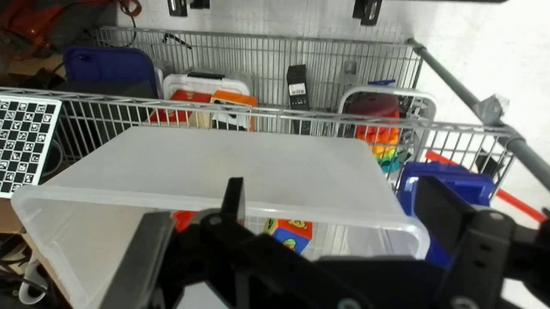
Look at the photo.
The point at (335, 15) sits 100.7 cm from the camera.
The scene depth at the point at (40, 291) is 60.9 cm.
Between the point at (61, 49) and the point at (111, 152), the one more in the foreground is the point at (111, 152).
Taking depth into account, the point at (484, 93) and the point at (421, 35) are 31.8 cm apart.
In terms of distance to the camera, between the point at (484, 93) and the point at (184, 14) the larger belongs to the point at (484, 93).
